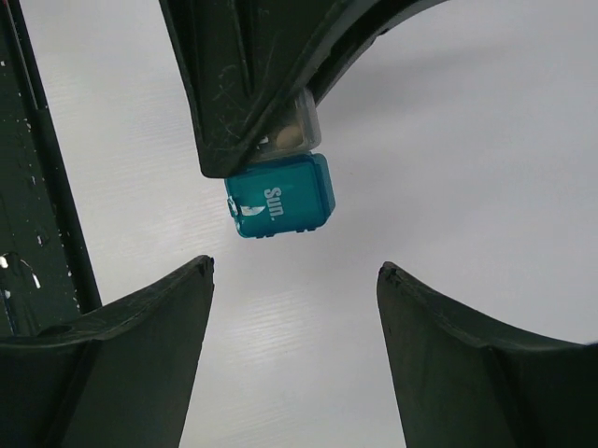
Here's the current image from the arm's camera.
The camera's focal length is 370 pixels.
Operator: If I'm looking through this camera, how far away is the surface at (224, 198) in inches?
Robot: 13.6 in
Operator: Say which is nearer to the lens: the surface at (493, 83) or the surface at (175, 351).
Robot: the surface at (175, 351)
Operator: Distance of the surface at (192, 243) from the lens in inches?
Robot: 13.5 in
Operator: Give the depth of the surface at (342, 410) relative to the camera. Give it in inches.
Robot: 14.3 in
Operator: Tell me which of the surface at (172, 27) and the surface at (537, 164) is more distant from the lens.
Robot: the surface at (537, 164)
